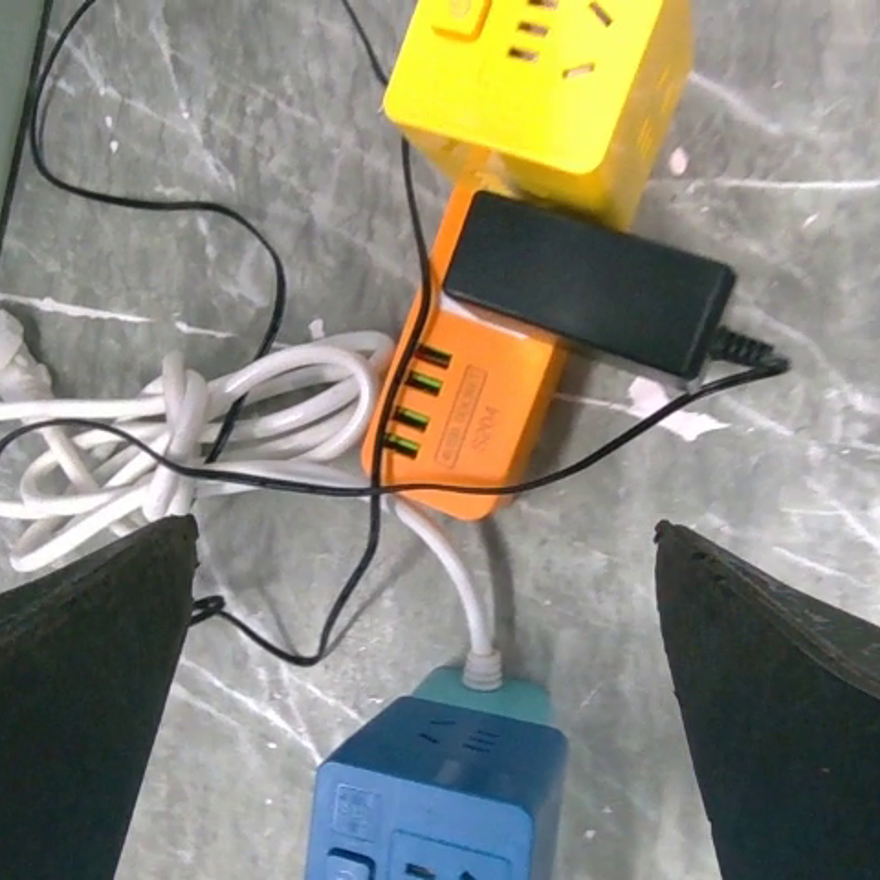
<question>For alignment with the orange power strip, would you move the gripper left or right?</question>
<answer>Pretty sure it's right.</answer>
<question>In this wrist-cam shot, is the yellow cube socket at (534, 90) on the left or the right side of the fingers?</question>
<answer>It's right for the yellow cube socket at (534, 90).</answer>
<question>How far must the end effector move forward until its tips are level with the yellow cube socket at (534, 90)?</question>
<answer>Looks like 10.2 centimetres.</answer>
<question>The distance from the gripper fingertips to the black adapter is what?</question>
<answer>8.7 centimetres.</answer>
<question>Along the approach axis only, how far from the fingertips to the orange power strip?</question>
<answer>Approximately 9.4 centimetres.</answer>
